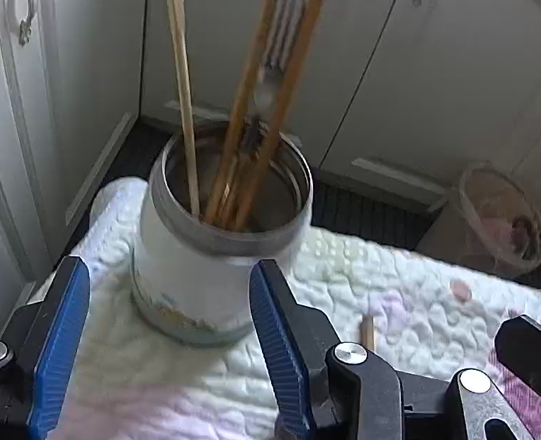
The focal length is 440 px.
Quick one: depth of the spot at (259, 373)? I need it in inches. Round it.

About 12in.

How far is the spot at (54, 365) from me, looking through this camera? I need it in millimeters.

About 78mm.

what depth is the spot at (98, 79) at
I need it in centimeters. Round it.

About 66cm.

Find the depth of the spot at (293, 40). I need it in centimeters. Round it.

About 23cm.

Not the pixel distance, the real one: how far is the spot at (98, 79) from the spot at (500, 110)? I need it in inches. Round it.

About 32in.

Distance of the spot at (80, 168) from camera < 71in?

Yep.

